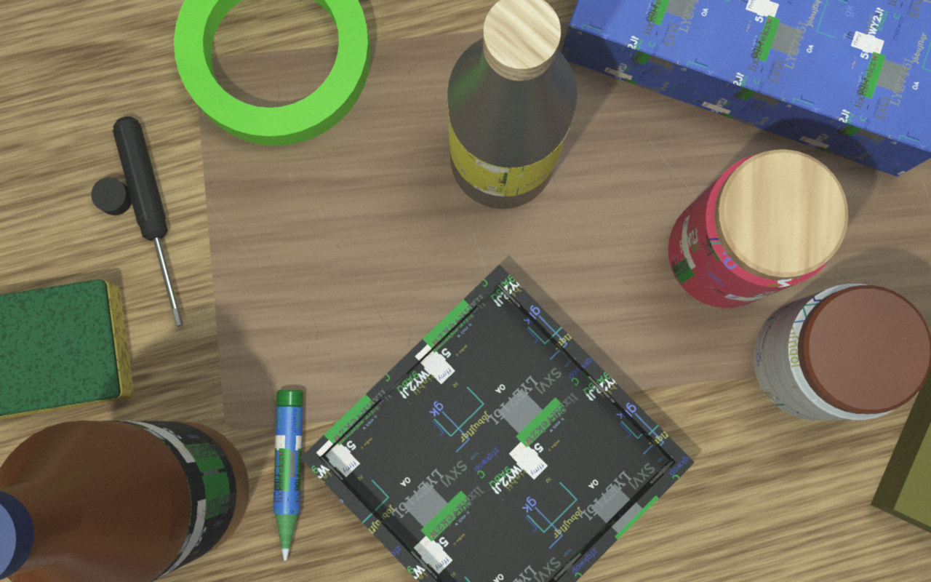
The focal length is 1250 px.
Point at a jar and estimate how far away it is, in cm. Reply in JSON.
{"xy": [844, 353], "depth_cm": 60.2}
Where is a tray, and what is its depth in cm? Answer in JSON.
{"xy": [497, 449], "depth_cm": 69.4}
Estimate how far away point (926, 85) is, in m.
0.657
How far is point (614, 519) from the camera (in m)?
0.678
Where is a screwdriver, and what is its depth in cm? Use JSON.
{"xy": [145, 195], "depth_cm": 69.7}
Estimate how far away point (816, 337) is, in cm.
60.3
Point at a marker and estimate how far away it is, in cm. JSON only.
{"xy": [287, 464], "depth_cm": 68.1}
